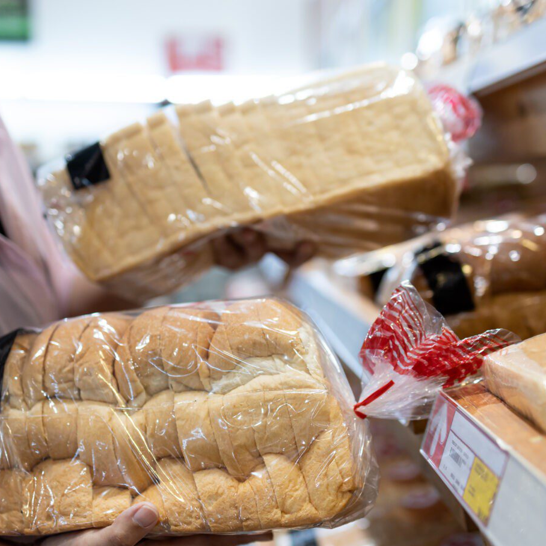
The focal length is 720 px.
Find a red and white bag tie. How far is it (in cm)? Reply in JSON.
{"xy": [417, 357], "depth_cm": 40.9}
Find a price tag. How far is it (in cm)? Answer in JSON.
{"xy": [464, 457], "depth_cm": 37.1}
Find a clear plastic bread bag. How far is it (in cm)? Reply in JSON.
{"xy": [153, 425], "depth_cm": 45.0}
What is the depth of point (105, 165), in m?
0.62
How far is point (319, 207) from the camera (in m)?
0.60
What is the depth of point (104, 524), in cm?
44.9
